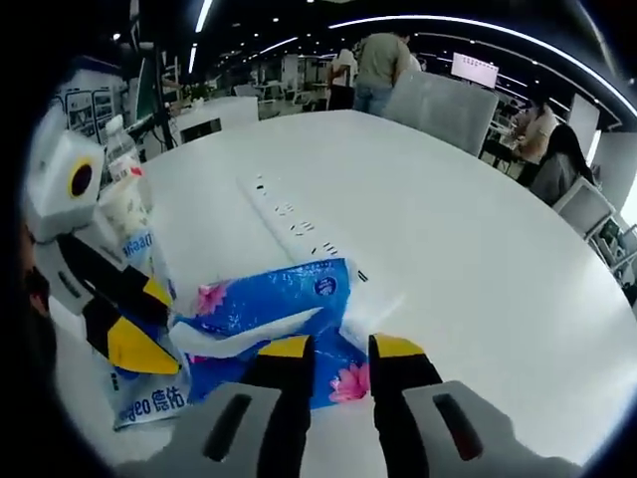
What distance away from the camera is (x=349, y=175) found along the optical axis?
337 millimetres

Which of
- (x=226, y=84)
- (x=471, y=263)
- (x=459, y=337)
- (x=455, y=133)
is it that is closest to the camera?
(x=459, y=337)

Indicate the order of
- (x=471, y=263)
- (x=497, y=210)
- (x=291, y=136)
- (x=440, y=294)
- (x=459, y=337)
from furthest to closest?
(x=291, y=136) > (x=497, y=210) > (x=471, y=263) > (x=440, y=294) > (x=459, y=337)

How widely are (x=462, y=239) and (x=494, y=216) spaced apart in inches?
5.07

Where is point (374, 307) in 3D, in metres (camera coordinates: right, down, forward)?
(0.032, 0.055, 0.172)

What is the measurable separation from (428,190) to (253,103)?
7.157 feet

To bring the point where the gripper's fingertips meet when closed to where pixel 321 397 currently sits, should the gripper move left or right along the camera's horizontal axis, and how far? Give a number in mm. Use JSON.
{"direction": "left", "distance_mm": 20}

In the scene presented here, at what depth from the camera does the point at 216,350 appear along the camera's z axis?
0.351 feet

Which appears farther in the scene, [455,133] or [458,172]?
[455,133]

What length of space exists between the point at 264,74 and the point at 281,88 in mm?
566

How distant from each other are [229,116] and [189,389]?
228.1cm

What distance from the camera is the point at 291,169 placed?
1.132ft

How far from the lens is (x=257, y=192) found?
28.9 centimetres

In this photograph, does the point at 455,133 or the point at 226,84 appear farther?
the point at 226,84

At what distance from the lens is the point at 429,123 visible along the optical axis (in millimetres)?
728

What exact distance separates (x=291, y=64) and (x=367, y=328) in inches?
216.12

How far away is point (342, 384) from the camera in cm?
10.7

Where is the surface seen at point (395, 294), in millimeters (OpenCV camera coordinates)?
(53, 46, 182)

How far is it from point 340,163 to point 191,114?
2001mm

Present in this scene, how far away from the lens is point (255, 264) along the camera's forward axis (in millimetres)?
197

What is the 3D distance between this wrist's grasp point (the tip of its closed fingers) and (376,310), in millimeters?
48

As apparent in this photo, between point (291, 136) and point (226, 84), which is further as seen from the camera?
point (226, 84)

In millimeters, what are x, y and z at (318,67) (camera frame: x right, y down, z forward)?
(-408, -3967, 3516)

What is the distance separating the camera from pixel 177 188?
304 millimetres

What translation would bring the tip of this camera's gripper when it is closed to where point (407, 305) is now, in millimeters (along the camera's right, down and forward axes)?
(51, 0, 47)

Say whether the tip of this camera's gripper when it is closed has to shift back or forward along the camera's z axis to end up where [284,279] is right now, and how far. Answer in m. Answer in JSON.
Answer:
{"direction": "forward", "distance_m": 0.024}

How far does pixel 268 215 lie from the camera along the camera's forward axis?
0.25 meters
